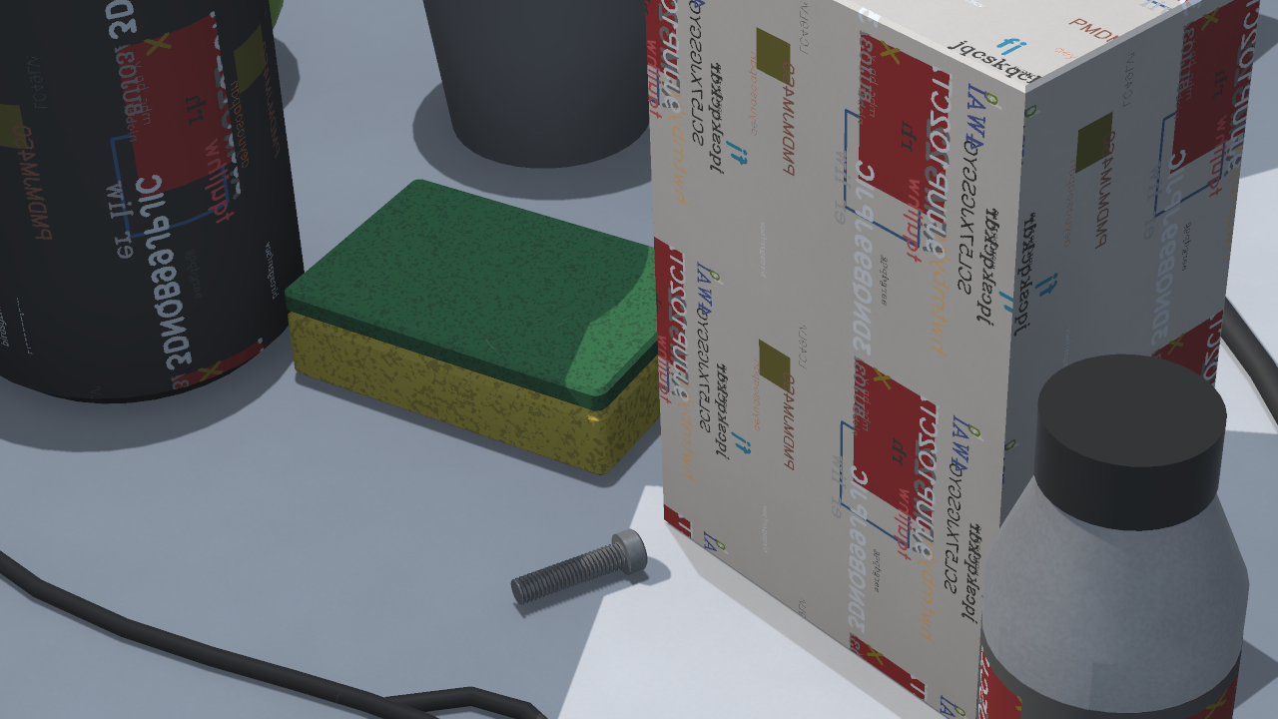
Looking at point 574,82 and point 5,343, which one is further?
point 574,82

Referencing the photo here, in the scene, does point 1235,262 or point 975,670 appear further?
point 1235,262

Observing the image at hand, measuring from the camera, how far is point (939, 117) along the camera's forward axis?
45.4 centimetres

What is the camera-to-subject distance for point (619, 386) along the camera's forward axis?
58.7cm

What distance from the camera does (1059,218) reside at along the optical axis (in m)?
0.458

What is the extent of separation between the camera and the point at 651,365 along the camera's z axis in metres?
0.600

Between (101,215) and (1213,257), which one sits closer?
(1213,257)

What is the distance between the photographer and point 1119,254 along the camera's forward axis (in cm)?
47.6

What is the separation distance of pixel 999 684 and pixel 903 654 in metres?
0.086

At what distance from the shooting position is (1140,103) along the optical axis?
1.508 feet

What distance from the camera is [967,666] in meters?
0.516

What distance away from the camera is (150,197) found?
23.16 inches

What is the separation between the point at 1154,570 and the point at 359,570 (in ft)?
0.682

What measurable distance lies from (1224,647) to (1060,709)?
2.9 centimetres

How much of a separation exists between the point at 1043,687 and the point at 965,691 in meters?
0.085

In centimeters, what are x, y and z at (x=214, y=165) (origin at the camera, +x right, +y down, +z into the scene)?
(-9.6, -4.4, 59.4)

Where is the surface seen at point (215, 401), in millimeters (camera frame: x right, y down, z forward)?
(-100, 10, 625)
